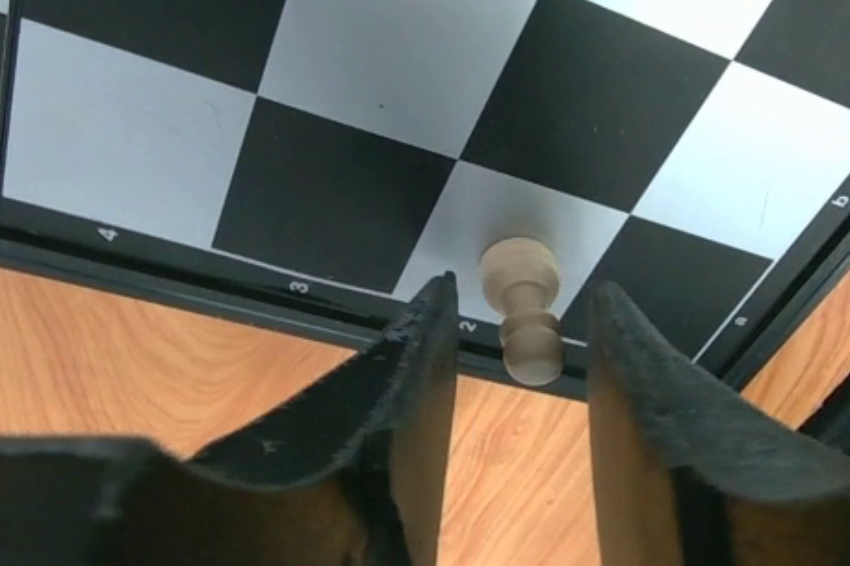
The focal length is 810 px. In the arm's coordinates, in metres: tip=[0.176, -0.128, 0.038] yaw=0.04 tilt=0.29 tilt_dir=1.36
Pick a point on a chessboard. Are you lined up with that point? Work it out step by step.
Chessboard: pixel (251, 21)
Spot straight below the gripper: (522, 294)
Error right in the picture ≈ -0.042 m
Error up in the picture ≈ 0.052 m
Picture right, in the arm's axes = (cos(yaw), sin(yaw)) = (cos(0.04), sin(0.04)) = (0.999, 0.040)
Picture up, in the arm's axes = (-sin(yaw), cos(yaw)) = (-0.040, 0.999)
Move = error right * picture right + error up * picture up = -0.042 * (0.999, 0.040) + 0.052 * (-0.040, 0.999) = (-0.044, 0.050) m
New position = tip + move = (0.176, -0.128) + (-0.044, 0.050) = (0.132, -0.078) m
Length of the move = sqrt((-0.044)^2 + 0.050^2) = 0.067 m
Lined up (within 0.02 m)? 0.067 >= 0.02, so no
